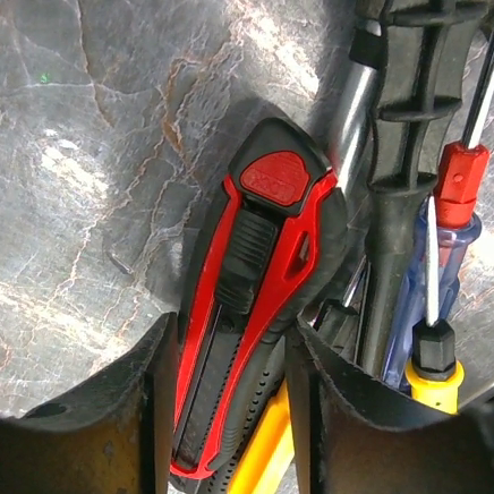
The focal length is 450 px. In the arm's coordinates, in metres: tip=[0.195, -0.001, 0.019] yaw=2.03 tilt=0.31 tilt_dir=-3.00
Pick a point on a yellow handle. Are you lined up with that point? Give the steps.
Yellow handle: pixel (257, 469)
Where the gripper would land: (231, 325)
Gap right in the image: about 0.007 m
Gap up in the image: about -0.064 m
Image right, in the arm's axes = (cos(yaw), sin(yaw)) = (cos(2.03), sin(2.03)) = (-0.443, 0.896)
Image up, in the arm's axes = (-sin(yaw), cos(yaw)) = (-0.896, -0.443)
Move = gap right * image right + gap up * image up = 0.007 * (-0.443, 0.896) + (-0.064) * (-0.896, -0.443) = (0.054, 0.035) m
Target = tip + move = (0.195, -0.001) + (0.054, 0.035) = (0.249, 0.034) m
Distance to move = sqrt(0.054^2 + 0.035^2) = 0.064 m
Lined up (within 0.02 m)? 0.064 >= 0.02, so no
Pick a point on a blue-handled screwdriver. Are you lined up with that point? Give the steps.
Blue-handled screwdriver: pixel (419, 284)
Where the gripper would land: (231, 325)
Gap right in the image: about 0.058 m
Gap up in the image: about 0.018 m
Image right, in the arm's axes = (cos(yaw), sin(yaw)) = (cos(2.03), sin(2.03)) = (-0.443, 0.896)
Image up, in the arm's axes = (-sin(yaw), cos(yaw)) = (-0.896, -0.443)
Move = gap right * image right + gap up * image up = 0.058 * (-0.443, 0.896) + 0.018 * (-0.896, -0.443) = (-0.042, 0.044) m
Target = tip + move = (0.195, -0.001) + (-0.042, 0.044) = (0.153, 0.043) m
Distance to move = sqrt((-0.042)^2 + 0.044^2) = 0.061 m
Lined up (within 0.02 m)? 0.061 >= 0.02, so no
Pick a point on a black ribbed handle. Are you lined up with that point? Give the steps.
Black ribbed handle: pixel (422, 102)
Where the gripper would land: (231, 325)
Gap right in the image: about 0.043 m
Gap up in the image: about 0.074 m
Image right, in the arm's axes = (cos(yaw), sin(yaw)) = (cos(2.03), sin(2.03)) = (-0.443, 0.896)
Image up, in the arm's axes = (-sin(yaw), cos(yaw)) = (-0.896, -0.443)
Move = gap right * image right + gap up * image up = 0.043 * (-0.443, 0.896) + 0.074 * (-0.896, -0.443) = (-0.085, 0.006) m
Target = tip + move = (0.195, -0.001) + (-0.085, 0.006) = (0.110, 0.005) m
Distance to move = sqrt((-0.085)^2 + 0.006^2) = 0.085 m
Lined up (within 0.02 m)? 0.085 >= 0.02, so no
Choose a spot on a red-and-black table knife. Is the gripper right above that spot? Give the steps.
Red-and-black table knife: pixel (257, 295)
Where the gripper would land: (231, 325)
Gap right in the image: about 0.007 m
Gap up in the image: about 0.020 m
Image right, in the arm's axes = (cos(yaw), sin(yaw)) = (cos(2.03), sin(2.03)) = (-0.443, 0.896)
Image up, in the arm's axes = (-sin(yaw), cos(yaw)) = (-0.896, -0.443)
Move = gap right * image right + gap up * image up = 0.007 * (-0.443, 0.896) + 0.020 * (-0.896, -0.443) = (-0.021, -0.003) m
Target = tip + move = (0.195, -0.001) + (-0.021, -0.003) = (0.174, -0.004) m
Distance to move = sqrt((-0.021)^2 + (-0.003)^2) = 0.021 m
Lined up (within 0.02 m)? 0.021 >= 0.02, so no
